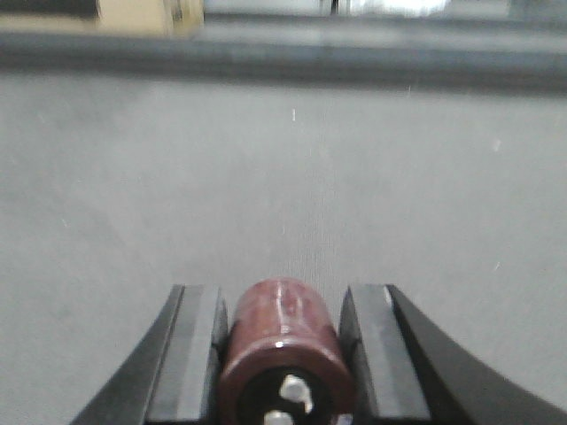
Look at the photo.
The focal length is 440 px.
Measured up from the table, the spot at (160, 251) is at 0.0 centimeters.
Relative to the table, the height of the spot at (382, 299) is 26.7 centimeters.
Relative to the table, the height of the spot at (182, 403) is 27.8 centimeters.
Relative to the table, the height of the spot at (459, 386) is 28.3 centimeters.
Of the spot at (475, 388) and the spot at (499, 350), the spot at (499, 350) is lower.
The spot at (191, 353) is 27.3 centimeters above the table.
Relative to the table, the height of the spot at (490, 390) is 28.3 centimeters.
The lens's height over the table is 35.1 centimeters.
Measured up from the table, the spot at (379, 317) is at 26.9 centimeters.
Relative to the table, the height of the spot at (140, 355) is 27.3 centimeters.
